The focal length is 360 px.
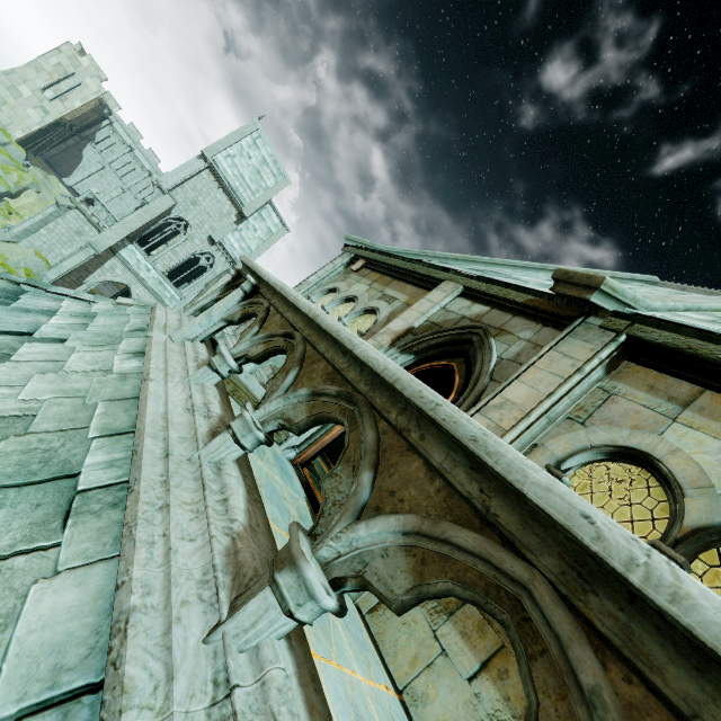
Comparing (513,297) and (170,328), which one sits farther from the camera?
(513,297)

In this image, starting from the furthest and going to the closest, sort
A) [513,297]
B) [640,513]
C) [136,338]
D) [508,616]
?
1. [640,513]
2. [513,297]
3. [136,338]
4. [508,616]

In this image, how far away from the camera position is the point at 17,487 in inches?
63.7

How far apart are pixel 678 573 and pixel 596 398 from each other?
3535mm

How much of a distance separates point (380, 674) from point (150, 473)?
2.39 m

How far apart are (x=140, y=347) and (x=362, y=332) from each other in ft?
13.2

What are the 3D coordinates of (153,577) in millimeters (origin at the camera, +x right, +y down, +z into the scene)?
(-749, 785, 1306)

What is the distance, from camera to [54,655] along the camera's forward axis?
1.05 metres

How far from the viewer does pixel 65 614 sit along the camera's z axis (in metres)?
1.15

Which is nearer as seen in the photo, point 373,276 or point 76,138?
point 373,276

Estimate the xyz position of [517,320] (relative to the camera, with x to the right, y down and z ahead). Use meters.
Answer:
(2.17, -0.55, 4.97)

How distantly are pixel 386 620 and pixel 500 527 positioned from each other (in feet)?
9.12

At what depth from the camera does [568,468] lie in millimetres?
3424

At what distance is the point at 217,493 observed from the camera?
175 centimetres

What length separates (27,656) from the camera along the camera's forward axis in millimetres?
1035

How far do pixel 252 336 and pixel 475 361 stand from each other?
3.23 meters

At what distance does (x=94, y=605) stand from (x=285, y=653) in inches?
25.5

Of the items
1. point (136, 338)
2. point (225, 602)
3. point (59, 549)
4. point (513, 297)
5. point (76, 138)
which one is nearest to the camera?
point (225, 602)

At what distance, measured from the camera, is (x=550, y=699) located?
2.55ft

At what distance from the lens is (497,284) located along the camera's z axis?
5.64 metres

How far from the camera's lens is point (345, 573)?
3.87 feet

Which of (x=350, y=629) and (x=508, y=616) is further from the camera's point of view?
(x=350, y=629)

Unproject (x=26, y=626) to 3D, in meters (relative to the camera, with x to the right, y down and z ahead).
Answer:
(-1.02, 0.81, 1.10)
